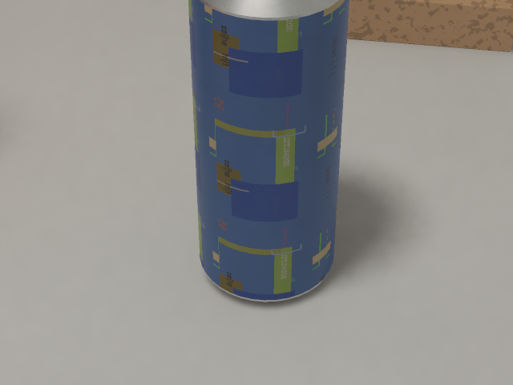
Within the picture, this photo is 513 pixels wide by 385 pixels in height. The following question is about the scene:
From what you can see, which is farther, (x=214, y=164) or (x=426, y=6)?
(x=426, y=6)

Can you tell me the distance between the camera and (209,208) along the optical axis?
42.0cm

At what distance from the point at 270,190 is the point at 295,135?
0.080 feet

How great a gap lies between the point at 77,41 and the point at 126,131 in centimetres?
8.0

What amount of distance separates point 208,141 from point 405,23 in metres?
0.203

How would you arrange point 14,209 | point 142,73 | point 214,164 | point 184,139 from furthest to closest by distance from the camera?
point 142,73
point 184,139
point 14,209
point 214,164

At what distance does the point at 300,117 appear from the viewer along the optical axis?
1.254 ft

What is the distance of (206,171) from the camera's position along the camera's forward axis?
1.343 ft

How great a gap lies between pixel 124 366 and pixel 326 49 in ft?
0.454

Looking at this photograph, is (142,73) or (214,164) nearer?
(214,164)

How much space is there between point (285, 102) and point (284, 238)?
0.200 ft

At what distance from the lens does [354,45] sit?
1.887ft

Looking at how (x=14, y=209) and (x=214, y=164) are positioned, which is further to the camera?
(x=14, y=209)

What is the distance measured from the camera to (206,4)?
0.361 m

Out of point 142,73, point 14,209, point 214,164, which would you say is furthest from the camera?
point 142,73

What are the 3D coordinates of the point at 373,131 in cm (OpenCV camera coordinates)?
(5.3, -2.7, 52.2)

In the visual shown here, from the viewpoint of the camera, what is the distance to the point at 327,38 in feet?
1.207

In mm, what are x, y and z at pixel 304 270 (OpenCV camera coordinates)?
(18, 29, 431)

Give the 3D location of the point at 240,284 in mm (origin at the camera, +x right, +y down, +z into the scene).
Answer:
(-6, 35, 433)

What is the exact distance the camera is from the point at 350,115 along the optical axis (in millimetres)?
531

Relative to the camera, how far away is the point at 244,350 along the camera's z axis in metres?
0.424

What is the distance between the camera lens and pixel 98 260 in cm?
46.0

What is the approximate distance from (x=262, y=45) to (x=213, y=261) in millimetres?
106
